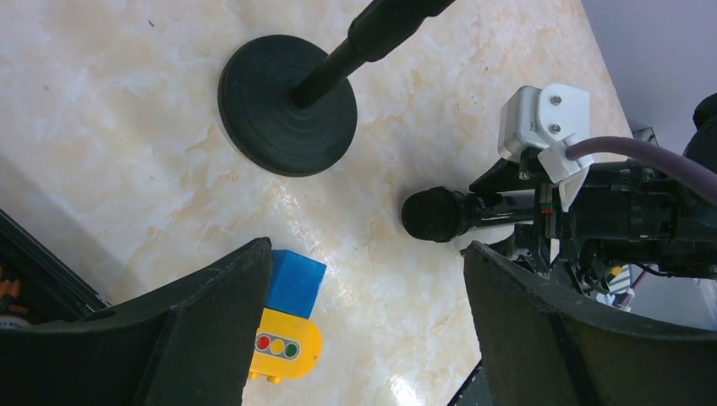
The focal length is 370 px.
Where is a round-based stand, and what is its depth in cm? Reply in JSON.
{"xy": [294, 139], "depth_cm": 26.9}
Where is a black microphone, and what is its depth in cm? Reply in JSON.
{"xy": [441, 211], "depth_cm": 31.5}
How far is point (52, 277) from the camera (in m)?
0.177
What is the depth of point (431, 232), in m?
0.321
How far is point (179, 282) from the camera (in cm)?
9.9
